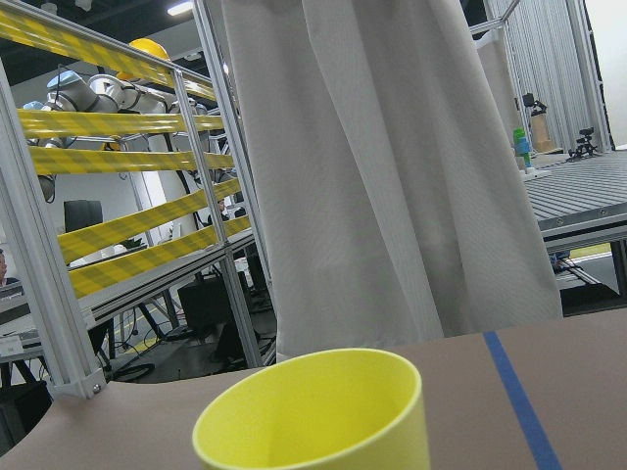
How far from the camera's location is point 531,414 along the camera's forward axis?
0.855 ft

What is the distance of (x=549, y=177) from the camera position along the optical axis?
60.43 inches

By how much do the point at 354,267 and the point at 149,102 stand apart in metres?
1.550

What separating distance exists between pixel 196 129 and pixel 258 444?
7.062 feet

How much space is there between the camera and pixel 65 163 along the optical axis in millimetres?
1395

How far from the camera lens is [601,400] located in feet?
0.838

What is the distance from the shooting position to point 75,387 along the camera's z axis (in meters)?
0.432

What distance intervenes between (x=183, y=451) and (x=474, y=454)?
7.69 inches

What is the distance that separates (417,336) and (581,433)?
0.698m

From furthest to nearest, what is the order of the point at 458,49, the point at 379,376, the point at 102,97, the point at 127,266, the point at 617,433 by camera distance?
the point at 102,97, the point at 127,266, the point at 458,49, the point at 617,433, the point at 379,376

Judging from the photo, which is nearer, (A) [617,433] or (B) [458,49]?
(A) [617,433]

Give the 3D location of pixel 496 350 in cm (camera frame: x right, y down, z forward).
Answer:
(14.0, 8.7, 34.8)

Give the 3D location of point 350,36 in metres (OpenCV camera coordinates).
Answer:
(0.070, -0.380, 0.861)

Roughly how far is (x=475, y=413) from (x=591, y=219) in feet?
2.512

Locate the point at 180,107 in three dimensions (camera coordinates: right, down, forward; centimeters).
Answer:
(-62.6, -61.3, 214.6)

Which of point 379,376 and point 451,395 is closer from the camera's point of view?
point 379,376

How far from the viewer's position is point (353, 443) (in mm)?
184

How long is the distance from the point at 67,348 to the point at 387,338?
688 millimetres

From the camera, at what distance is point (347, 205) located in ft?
3.194

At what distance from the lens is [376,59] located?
0.931 metres

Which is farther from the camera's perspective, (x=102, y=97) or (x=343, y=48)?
(x=102, y=97)

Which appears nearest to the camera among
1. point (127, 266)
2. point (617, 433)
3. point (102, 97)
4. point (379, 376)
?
point (379, 376)

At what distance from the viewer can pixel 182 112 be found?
2144 mm
